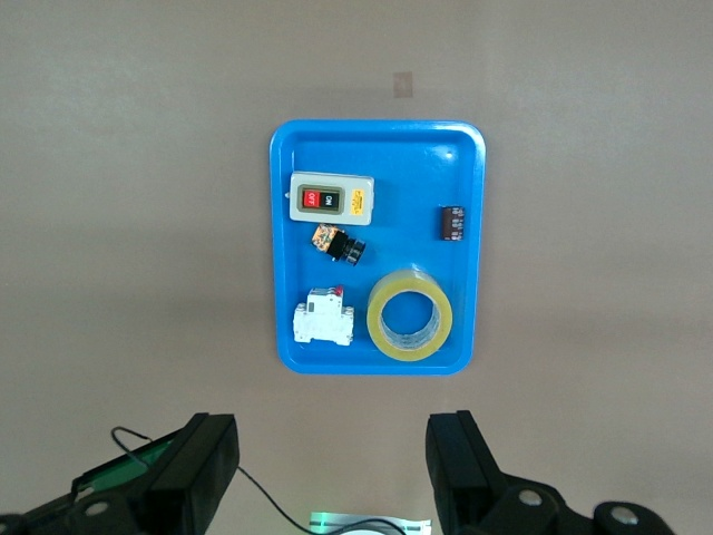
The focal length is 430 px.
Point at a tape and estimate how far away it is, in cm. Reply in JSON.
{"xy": [414, 346], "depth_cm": 57.4}
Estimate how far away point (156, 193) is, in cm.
56.7
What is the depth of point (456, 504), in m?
0.120
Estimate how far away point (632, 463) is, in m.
0.655
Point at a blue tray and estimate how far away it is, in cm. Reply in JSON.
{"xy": [425, 164], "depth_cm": 55.3}
